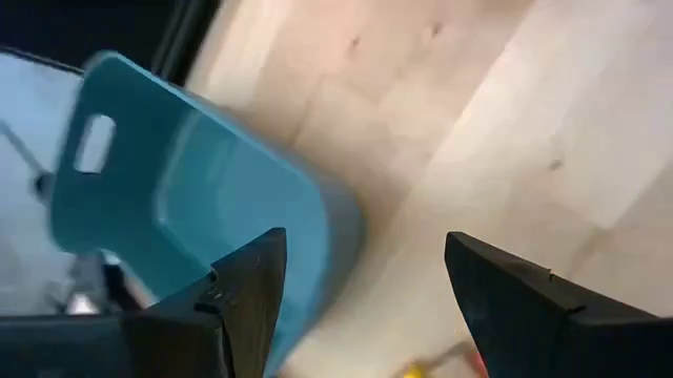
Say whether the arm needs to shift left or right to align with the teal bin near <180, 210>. In the photo, the teal bin near <180, 210> is found to the left of the gripper.
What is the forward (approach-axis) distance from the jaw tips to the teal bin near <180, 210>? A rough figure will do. The teal bin near <180, 210> lies ahead of the gripper tips, along the gripper axis, by 17cm.
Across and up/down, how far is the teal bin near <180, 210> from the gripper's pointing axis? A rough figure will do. To center the teal bin near <180, 210> on the tool axis, the gripper moves 15cm left and 6cm down.
